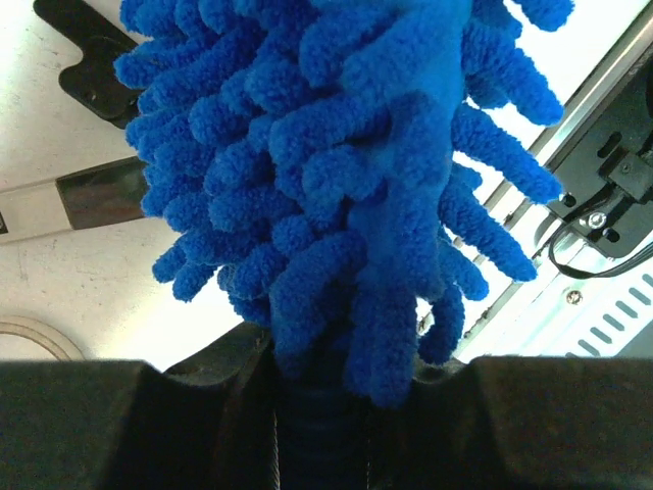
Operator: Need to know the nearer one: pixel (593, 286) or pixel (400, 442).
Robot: pixel (400, 442)
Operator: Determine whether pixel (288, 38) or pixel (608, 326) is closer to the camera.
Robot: pixel (288, 38)
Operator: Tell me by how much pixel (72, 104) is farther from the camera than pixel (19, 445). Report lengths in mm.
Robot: 194 millimetres
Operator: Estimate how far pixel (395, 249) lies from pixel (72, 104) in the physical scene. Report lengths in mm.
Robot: 230 millimetres
